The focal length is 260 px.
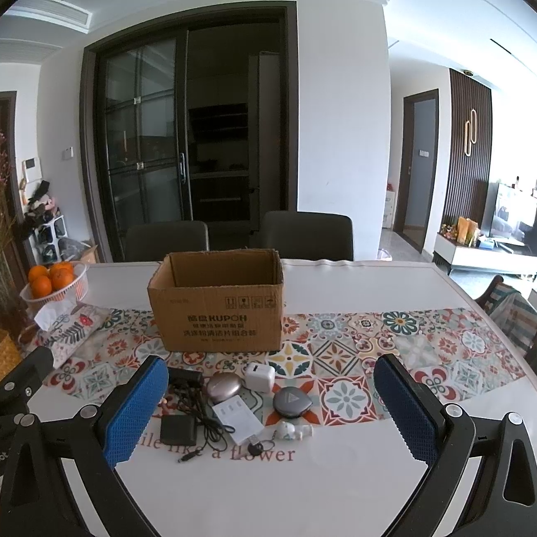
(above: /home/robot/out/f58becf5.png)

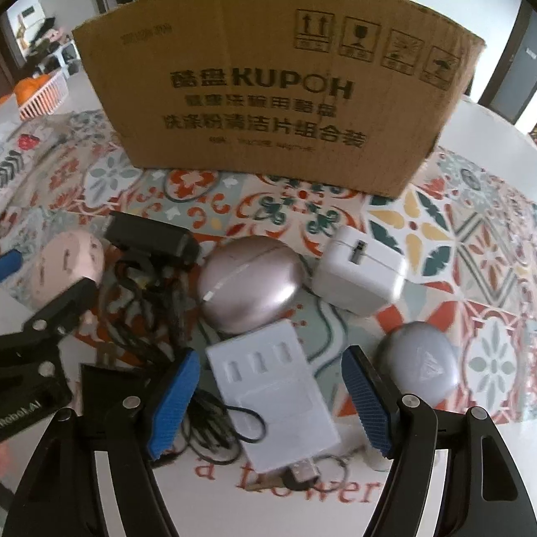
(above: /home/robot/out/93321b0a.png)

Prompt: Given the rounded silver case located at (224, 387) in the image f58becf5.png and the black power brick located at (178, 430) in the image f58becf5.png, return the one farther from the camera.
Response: rounded silver case

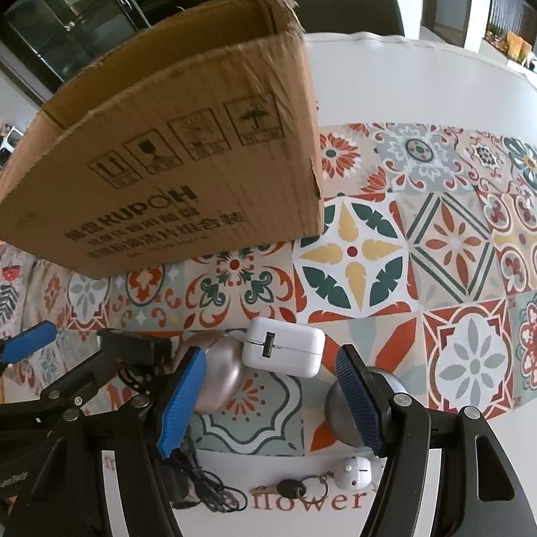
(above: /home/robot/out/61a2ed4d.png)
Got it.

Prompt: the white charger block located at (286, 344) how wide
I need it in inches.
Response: 1.1

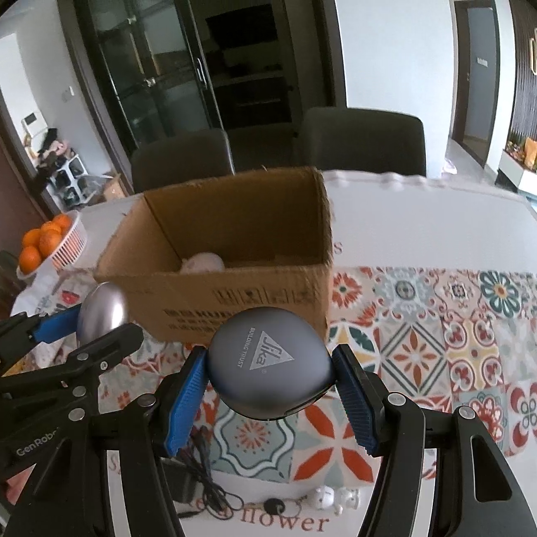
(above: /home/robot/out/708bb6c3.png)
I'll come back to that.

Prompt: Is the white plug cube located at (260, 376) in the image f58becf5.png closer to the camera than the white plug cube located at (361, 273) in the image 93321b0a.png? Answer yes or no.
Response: no

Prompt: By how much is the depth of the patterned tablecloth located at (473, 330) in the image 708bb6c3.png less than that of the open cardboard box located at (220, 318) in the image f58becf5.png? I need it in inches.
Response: 6.7

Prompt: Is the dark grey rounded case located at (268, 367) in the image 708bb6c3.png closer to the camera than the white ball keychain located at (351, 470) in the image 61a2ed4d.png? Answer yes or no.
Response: yes

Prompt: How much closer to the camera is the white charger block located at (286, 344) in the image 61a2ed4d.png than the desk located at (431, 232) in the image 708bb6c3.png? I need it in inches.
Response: 9.6

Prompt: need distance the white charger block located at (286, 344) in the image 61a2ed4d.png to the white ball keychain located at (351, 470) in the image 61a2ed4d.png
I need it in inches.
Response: 3.8

